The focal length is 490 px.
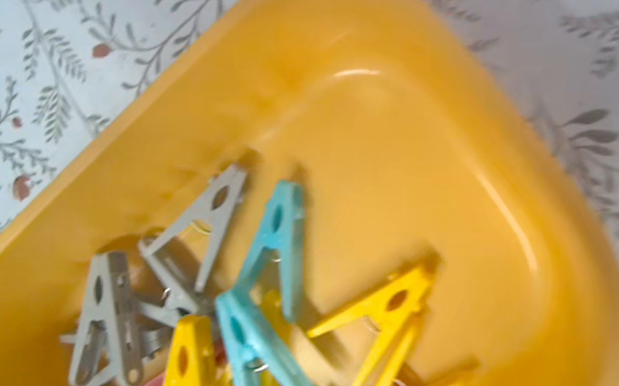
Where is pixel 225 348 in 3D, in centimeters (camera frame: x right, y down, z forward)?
(-3.4, 6.2, 22.1)

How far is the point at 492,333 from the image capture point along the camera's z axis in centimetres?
19.5

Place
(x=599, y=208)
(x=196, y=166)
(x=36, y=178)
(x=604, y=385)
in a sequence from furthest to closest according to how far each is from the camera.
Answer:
(x=36, y=178) → (x=196, y=166) → (x=599, y=208) → (x=604, y=385)

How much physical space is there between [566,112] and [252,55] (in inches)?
4.99

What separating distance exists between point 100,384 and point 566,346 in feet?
0.67

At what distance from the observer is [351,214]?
216mm

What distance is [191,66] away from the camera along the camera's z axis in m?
0.17

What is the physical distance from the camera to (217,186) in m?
0.22

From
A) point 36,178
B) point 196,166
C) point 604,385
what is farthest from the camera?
point 36,178

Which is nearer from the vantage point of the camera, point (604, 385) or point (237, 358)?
point (604, 385)

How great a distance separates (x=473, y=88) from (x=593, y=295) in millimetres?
65

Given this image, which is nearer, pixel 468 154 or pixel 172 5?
pixel 468 154

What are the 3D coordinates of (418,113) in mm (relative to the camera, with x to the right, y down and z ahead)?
(48, -32, 206)

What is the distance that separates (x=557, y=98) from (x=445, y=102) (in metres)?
0.05

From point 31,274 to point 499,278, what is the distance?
0.625ft

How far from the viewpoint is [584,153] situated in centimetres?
18.6

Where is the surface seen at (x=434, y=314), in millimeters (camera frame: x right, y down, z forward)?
(54, 47, 203)

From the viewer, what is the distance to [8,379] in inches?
9.08

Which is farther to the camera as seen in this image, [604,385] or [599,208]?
[599,208]

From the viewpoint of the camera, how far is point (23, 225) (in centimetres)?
19.2

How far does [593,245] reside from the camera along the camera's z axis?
12.7 cm

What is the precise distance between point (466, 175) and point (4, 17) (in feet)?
0.86

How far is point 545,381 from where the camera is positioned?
167mm
